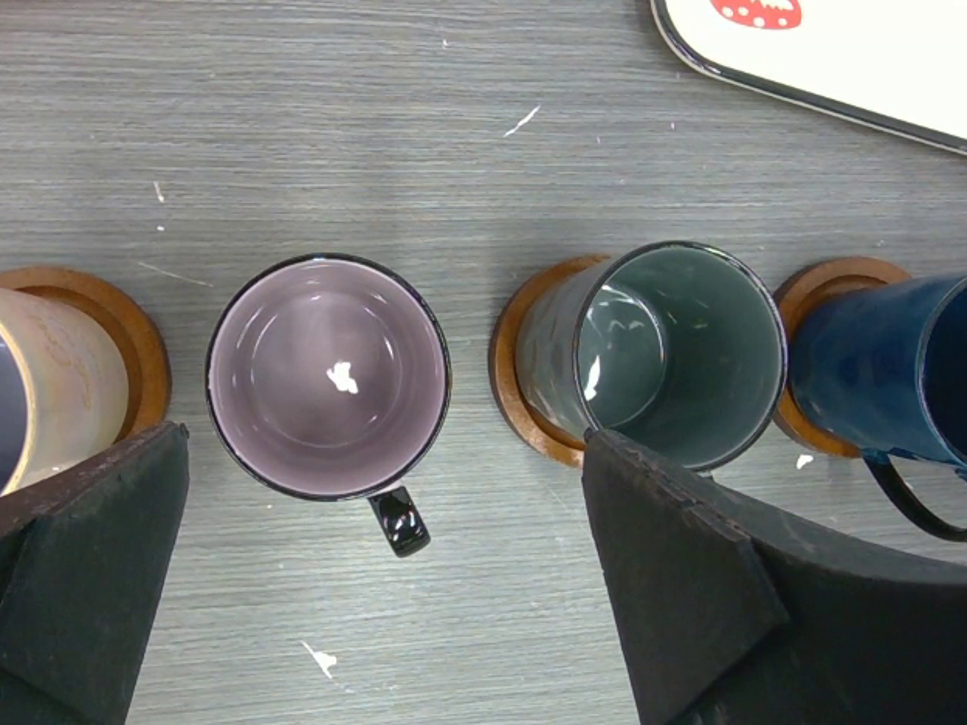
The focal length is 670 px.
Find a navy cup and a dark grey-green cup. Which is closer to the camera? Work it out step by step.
Navy cup: at (913, 384), depth ≈ 27.8 cm
Dark grey-green cup: at (653, 344), depth ≈ 34.7 cm
Depths: 27.8 < 34.7
Closer: navy cup
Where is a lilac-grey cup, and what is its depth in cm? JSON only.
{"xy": [329, 360], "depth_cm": 32.9}
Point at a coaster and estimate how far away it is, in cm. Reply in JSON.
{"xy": [848, 274], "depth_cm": 35.9}
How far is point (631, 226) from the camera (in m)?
0.35
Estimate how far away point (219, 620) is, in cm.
32.7
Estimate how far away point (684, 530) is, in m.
0.10
